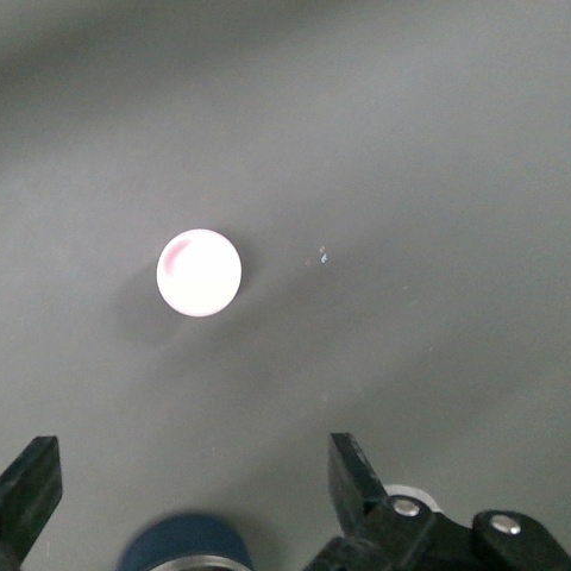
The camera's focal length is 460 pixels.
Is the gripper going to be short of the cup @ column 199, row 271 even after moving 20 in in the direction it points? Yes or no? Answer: no
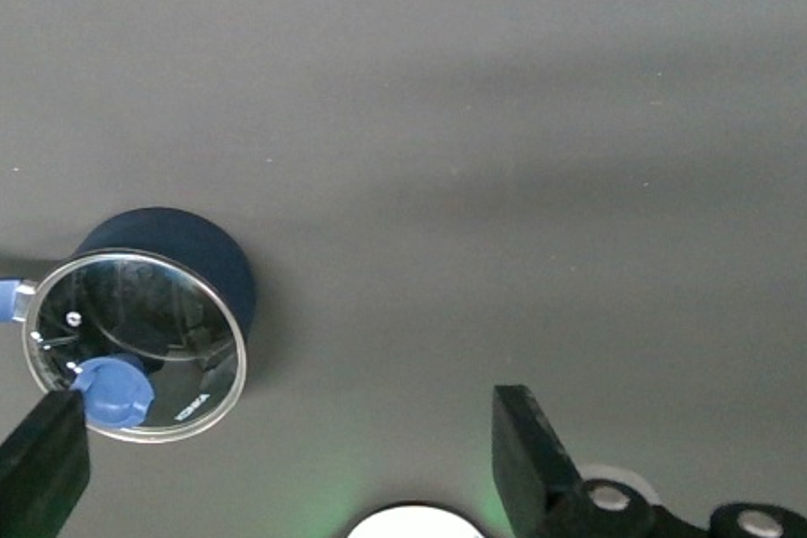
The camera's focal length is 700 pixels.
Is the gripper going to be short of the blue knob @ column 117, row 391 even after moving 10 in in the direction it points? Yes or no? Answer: yes
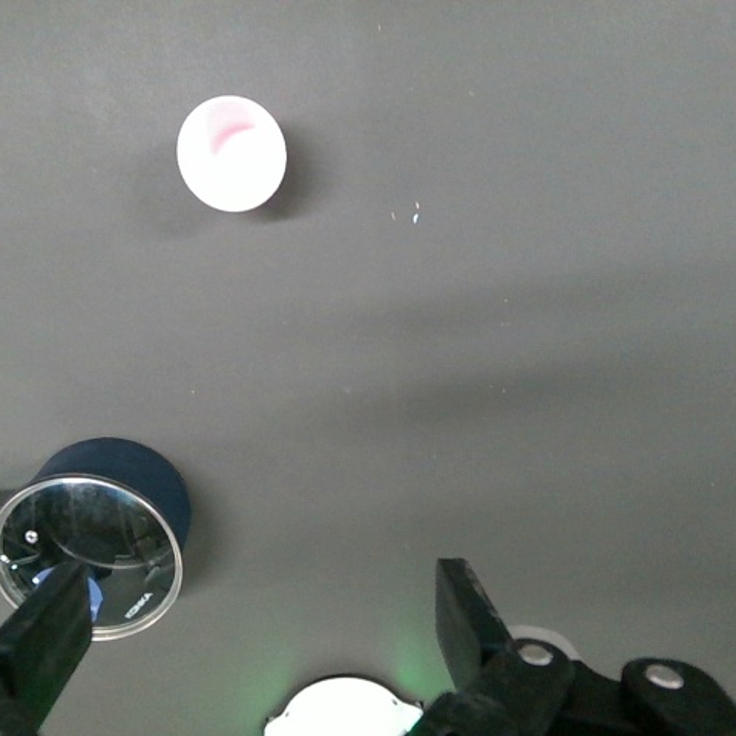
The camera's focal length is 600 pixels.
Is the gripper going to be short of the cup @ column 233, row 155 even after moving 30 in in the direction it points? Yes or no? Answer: no
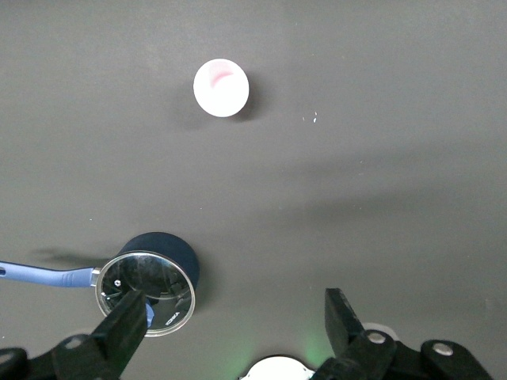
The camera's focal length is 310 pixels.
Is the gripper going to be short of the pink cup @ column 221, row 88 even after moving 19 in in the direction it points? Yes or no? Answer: no
